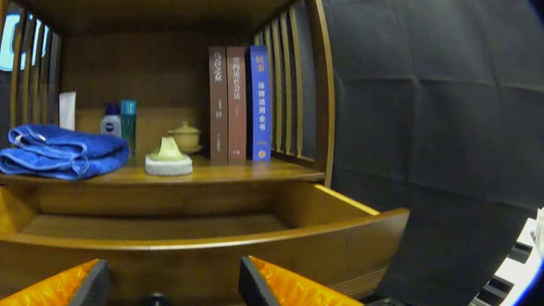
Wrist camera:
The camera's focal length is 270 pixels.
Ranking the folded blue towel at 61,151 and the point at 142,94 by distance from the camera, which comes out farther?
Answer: The point at 142,94
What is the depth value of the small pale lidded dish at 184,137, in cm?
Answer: 59.1 centimetres
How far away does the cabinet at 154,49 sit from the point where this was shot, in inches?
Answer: 24.4 inches
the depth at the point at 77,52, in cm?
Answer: 53.8 centimetres
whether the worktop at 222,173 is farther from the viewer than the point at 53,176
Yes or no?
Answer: Yes
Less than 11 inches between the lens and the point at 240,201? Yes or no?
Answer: No
